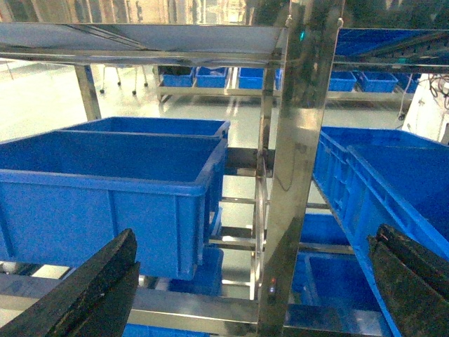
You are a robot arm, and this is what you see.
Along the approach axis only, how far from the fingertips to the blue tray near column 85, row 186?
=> Close to 0.269 m.
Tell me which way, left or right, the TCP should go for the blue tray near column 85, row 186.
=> Left for the blue tray near column 85, row 186.
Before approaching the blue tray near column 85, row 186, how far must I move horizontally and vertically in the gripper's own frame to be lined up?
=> The gripper should go 0.216 m to the left and 0.149 m down.
